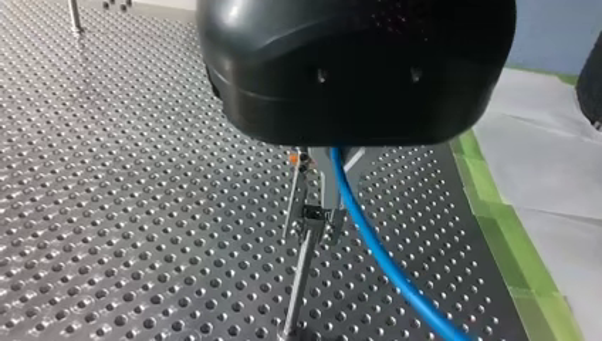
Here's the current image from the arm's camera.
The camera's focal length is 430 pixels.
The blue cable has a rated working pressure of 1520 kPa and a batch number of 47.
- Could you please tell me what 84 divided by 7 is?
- It is 12.
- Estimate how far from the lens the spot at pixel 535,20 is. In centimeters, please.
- 97.2 cm
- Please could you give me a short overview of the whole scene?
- A rounded, glossy black housing hangs over a grey metal surface, with a slim metal rod and some small hardware visible beneath it. A blue cable or tube curves down toward the bottom of the view. Along the right side, green tape runs beside pale sheets.
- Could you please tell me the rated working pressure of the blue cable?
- 1520 kPa
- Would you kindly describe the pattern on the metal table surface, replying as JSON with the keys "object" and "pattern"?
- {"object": "metal table surface", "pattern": "regular grid of round holes"}
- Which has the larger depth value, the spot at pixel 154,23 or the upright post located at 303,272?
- The spot at pixel 154,23
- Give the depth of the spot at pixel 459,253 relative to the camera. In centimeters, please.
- 41.3 cm
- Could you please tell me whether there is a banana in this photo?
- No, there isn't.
